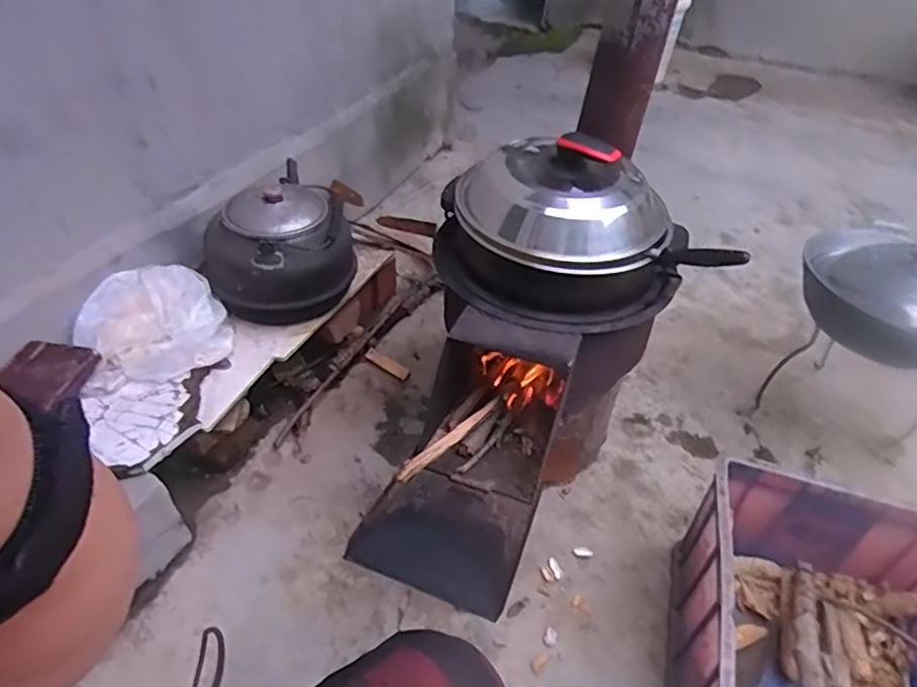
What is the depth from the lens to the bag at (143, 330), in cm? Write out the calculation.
Opposite edges: (72, 331), (233, 331)
Real size across the line of sight: about 26.9 cm
Size in pixels = 233 - 72 = 161 px
Focal length: about 610 px
Distance = focal length * real size / size in pixels = 610 * 26.9 / 161 = 101.9 cm
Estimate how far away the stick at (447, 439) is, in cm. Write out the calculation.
Opposite edges: (395, 480), (499, 401)
Real size across the line of sight: about 17.1 cm
Size in pixels = sqrt((499 - 395)^2 + (480 - 401)^2) = 131 px
Distance = focal length * real size / size in pixels = 610 * 17.1 / 131 = 79.6 cm
